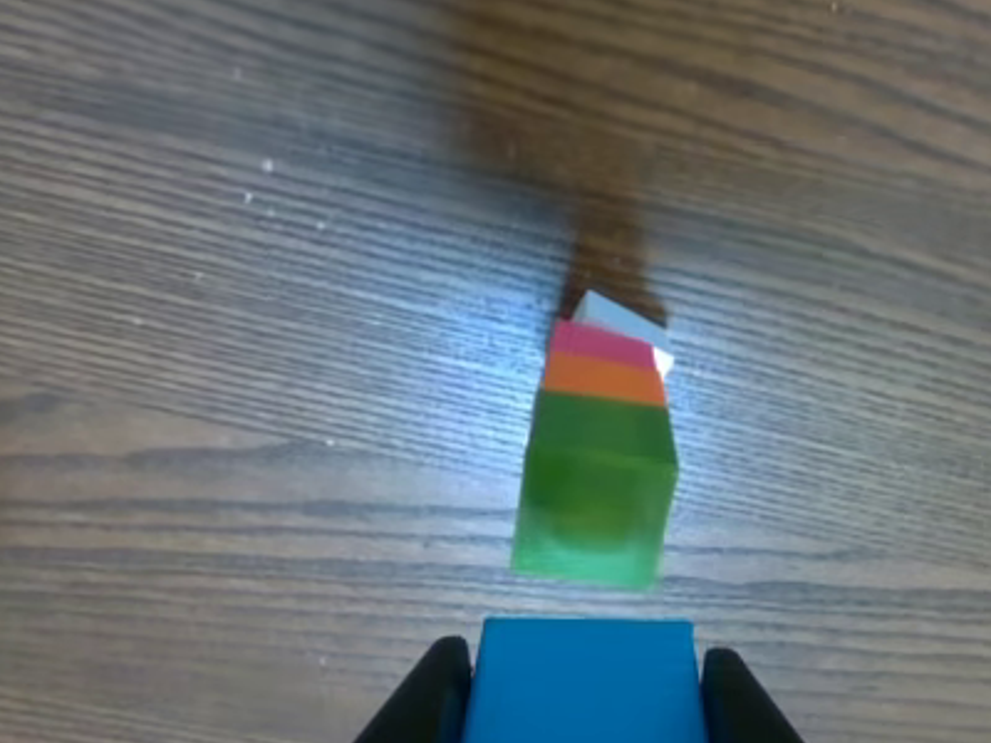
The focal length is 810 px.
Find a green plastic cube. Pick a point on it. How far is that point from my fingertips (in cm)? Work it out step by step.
Where the fingertips would meet: at (583, 688), depth ~ 9.9 cm
Green plastic cube: at (598, 456), depth ~ 13.8 cm
Forward = object depth - fingertip depth = 13.8 - 9.9 = 3.9 cm
Right of the fingertips ~ 0.3 cm
Down from the fingertips ~ -2.8 cm
Total distance = sqrt(forward**2 + right**2 + down**2) = sqrt(3.9**2 + 0.3**2 + (-2.8)**2) = 4.8 cm
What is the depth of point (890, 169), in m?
0.215
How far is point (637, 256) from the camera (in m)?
0.225
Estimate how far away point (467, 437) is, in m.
0.247
